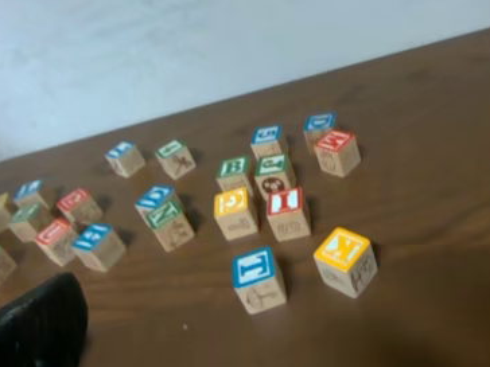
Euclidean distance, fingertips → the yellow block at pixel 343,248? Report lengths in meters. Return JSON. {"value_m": 0.217}
